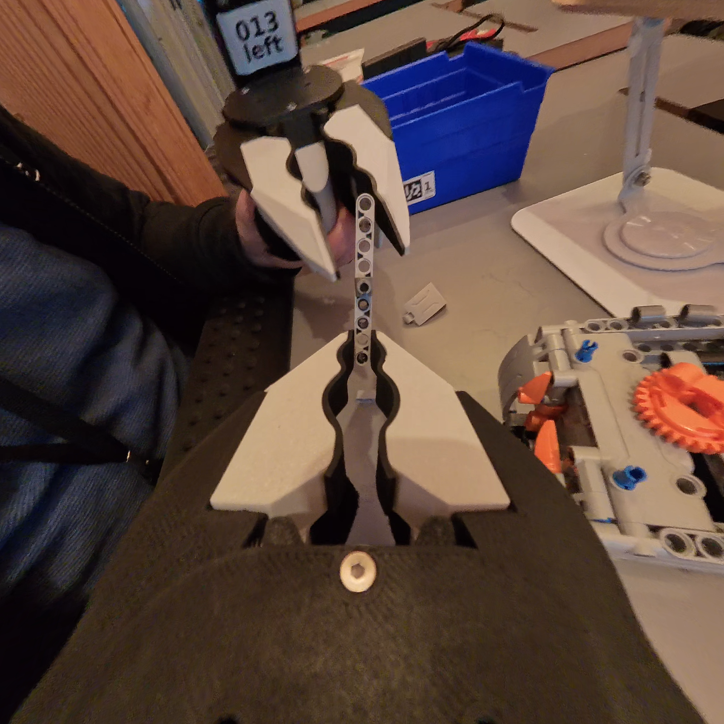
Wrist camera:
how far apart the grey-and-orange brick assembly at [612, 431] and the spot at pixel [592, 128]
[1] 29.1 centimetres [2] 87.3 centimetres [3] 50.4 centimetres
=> [3]
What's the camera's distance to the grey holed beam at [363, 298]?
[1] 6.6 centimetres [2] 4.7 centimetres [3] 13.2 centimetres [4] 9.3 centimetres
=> [3]
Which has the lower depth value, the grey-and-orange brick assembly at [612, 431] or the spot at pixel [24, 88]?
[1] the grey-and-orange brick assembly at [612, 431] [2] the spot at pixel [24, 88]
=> [1]
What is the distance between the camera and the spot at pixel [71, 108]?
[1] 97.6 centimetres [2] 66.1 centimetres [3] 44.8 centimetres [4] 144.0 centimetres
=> [3]
